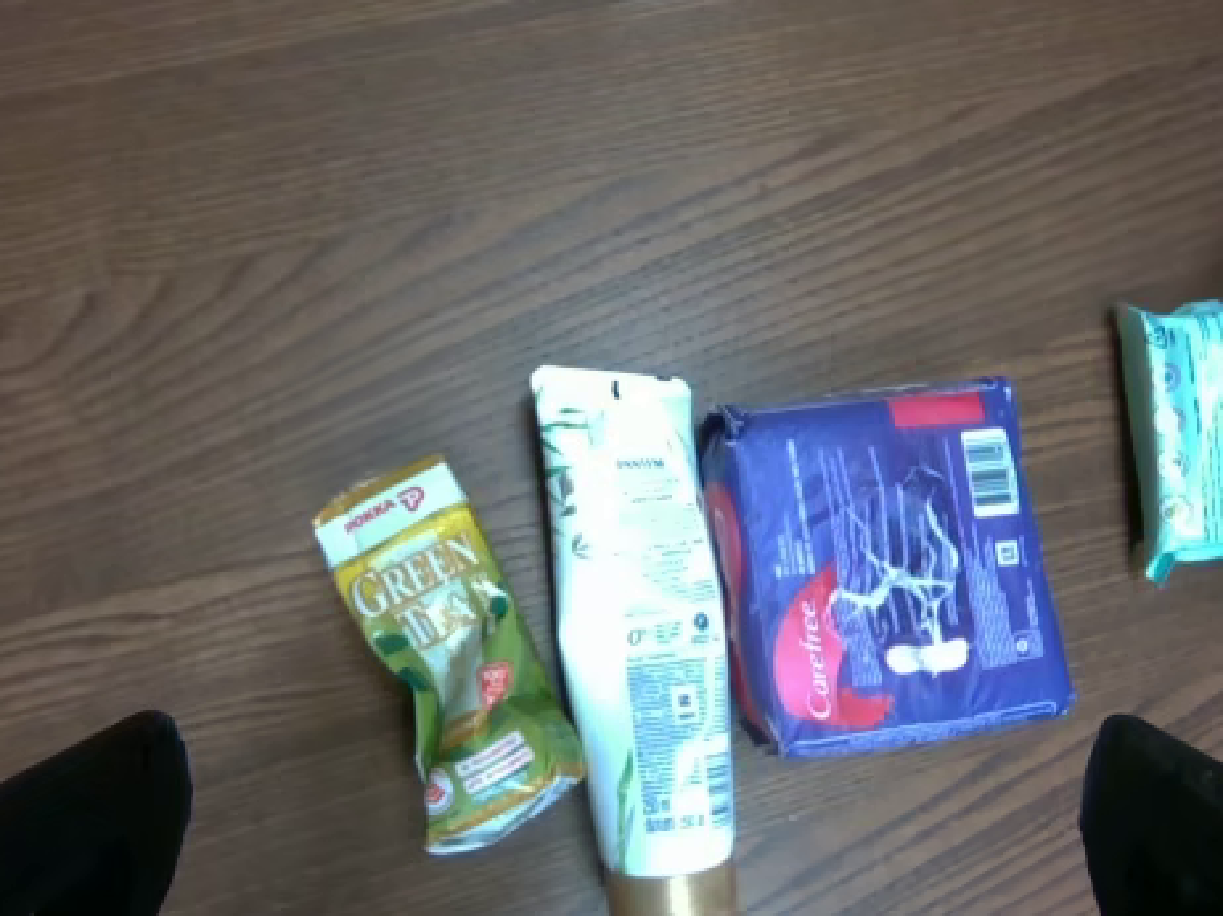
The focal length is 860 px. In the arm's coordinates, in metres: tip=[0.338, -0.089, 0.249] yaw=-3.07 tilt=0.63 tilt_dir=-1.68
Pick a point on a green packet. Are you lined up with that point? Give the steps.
Green packet: pixel (498, 758)
Where the gripper would land if lowered straight down: (539, 649)
Offset right in the image ≈ -0.012 m
Offset up in the image ≈ -0.034 m
Image right, in the arm's axes = (cos(yaw), sin(yaw)) = (cos(-3.07), sin(-3.07)) = (-0.997, -0.072)
Image up, in the arm's axes = (-sin(yaw), cos(yaw)) = (0.072, -0.997)
Move = offset right * image right + offset up * image up = -0.012 * (-0.997, -0.072) + (-0.034) * (0.072, -0.997) = (0.010, 0.035) m
Goal = tip + move = (0.338, -0.089) + (0.010, 0.035) = (0.348, -0.054) m
Distance to move = sqrt(0.010^2 + 0.035^2) = 0.036 m
Lined up (within 0.02 m)? 0.036 >= 0.02, so no
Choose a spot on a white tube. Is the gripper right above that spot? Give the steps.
White tube: pixel (639, 612)
Where the gripper would land if lowered straight down: (539, 649)
Offset right in the image ≈ 0.037 m
Offset up in the image ≈ 0.013 m
Image right, in the arm's axes = (cos(yaw), sin(yaw)) = (cos(-3.07), sin(-3.07)) = (-0.997, -0.072)
Image up, in the arm's axes = (-sin(yaw), cos(yaw)) = (0.072, -0.997)
Move = offset right * image right + offset up * image up = 0.037 * (-0.997, -0.072) + 0.013 * (0.072, -0.997) = (-0.036, -0.016) m
Goal = tip + move = (0.338, -0.089) + (-0.036, -0.016) = (0.302, -0.105) m
Distance to move = sqrt((-0.036)^2 + (-0.016)^2) = 0.039 m
Lined up (within 0.02 m)? 0.039 >= 0.02, so no
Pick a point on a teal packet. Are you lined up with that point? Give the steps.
Teal packet: pixel (1205, 353)
Where the gripper would land if lowered straight down: (539, 649)
Offset right in the image ≈ 0.284 m
Offset up in the image ≈ 0.125 m
Image right, in the arm's axes = (cos(yaw), sin(yaw)) = (cos(-3.07), sin(-3.07)) = (-0.997, -0.072)
Image up, in the arm's axes = (-sin(yaw), cos(yaw)) = (0.072, -0.997)
Move = offset right * image right + offset up * image up = 0.284 * (-0.997, -0.072) + 0.125 * (0.072, -0.997) = (-0.274, -0.145) m
Goal = tip + move = (0.338, -0.089) + (-0.274, -0.145) = (0.064, -0.234) m
Distance to move = sqrt((-0.274)^2 + (-0.145)^2) = 0.310 m
Lined up (within 0.02 m)? 0.310 >= 0.02, so no
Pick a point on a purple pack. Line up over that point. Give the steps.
Purple pack: pixel (898, 649)
Where the gripper would land if lowered straight down: (539, 649)
Offset right in the image ≈ 0.127 m
Offset up in the image ≈ 0.001 m
Image right, in the arm's axes = (cos(yaw), sin(yaw)) = (cos(-3.07), sin(-3.07)) = (-0.997, -0.072)
Image up, in the arm's axes = (-sin(yaw), cos(yaw)) = (0.072, -0.997)
Move = offset right * image right + offset up * image up = 0.127 * (-0.997, -0.072) + 0.001 * (0.072, -0.997) = (-0.127, -0.010) m
Goal = tip + move = (0.338, -0.089) + (-0.127, -0.010) = (0.211, -0.099) m
Distance to move = sqrt((-0.127)^2 + (-0.010)^2) = 0.127 m
Already lined up (within 0.02 m)? 0.127 >= 0.02, so no
